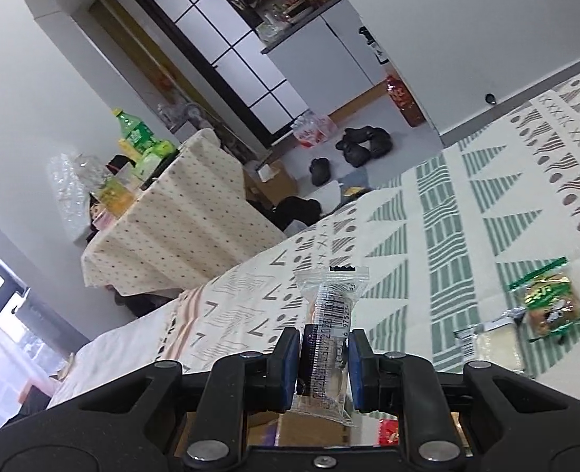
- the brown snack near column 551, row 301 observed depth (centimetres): 27.1
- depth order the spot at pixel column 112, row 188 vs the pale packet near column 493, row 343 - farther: spot at pixel column 112, row 188
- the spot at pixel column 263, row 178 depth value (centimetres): 232.3
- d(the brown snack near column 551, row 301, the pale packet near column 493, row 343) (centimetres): 6.2
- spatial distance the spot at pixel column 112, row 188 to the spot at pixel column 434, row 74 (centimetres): 125.2
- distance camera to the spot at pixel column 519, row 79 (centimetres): 129.8
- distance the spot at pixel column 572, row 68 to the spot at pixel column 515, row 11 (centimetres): 32.8
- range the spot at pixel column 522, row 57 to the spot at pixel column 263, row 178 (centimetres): 156.3
